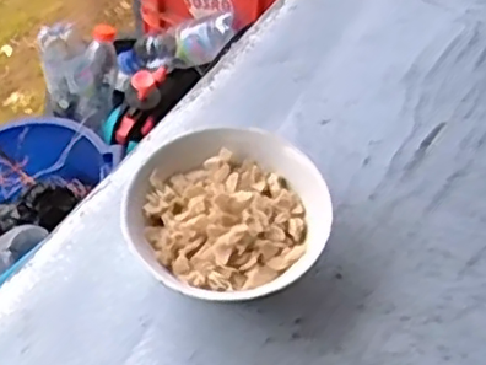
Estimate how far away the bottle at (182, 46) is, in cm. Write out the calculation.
Endpoints: (117, 65), (236, 32)
Physical size ~ 18.6 cm
Size in pixels = sqrt((236 - 117)**2 + (65 - 32)**2) = 123 px
Focal length ~ 760 px
Distance from the camera = focal length * physical size / size in pixels = 760 * 18.6 / 123 = 114.9 cm
